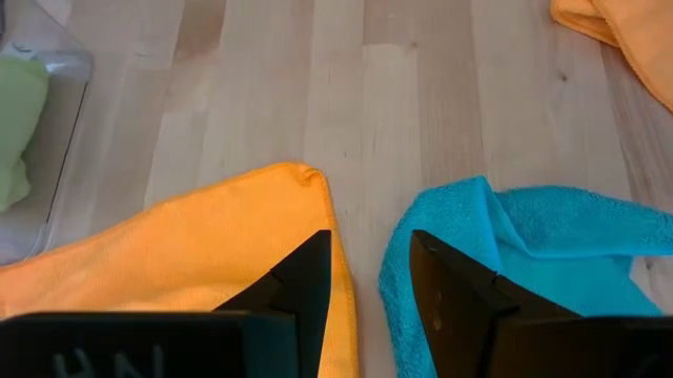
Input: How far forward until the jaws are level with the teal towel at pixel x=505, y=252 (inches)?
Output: Approximately 4.1 in.
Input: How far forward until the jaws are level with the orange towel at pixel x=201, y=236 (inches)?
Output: Approximately 5.8 in.
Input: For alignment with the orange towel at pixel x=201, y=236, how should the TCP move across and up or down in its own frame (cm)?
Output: You'd move 12.1 cm to the left and 7.1 cm down.
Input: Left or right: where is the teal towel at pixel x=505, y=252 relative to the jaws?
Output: Right!
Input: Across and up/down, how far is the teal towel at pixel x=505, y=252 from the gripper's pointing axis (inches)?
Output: Aligning the claw with the teal towel at pixel x=505, y=252 in the tool frame takes 4.0 in to the right and 2.4 in down.
